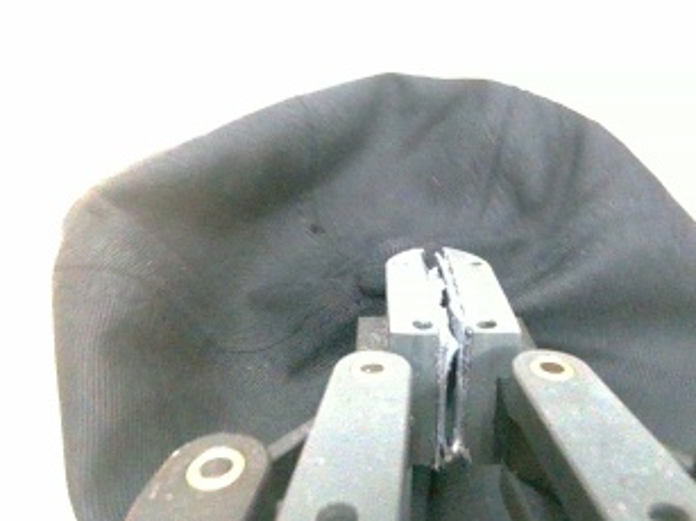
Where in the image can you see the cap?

(245, 250)

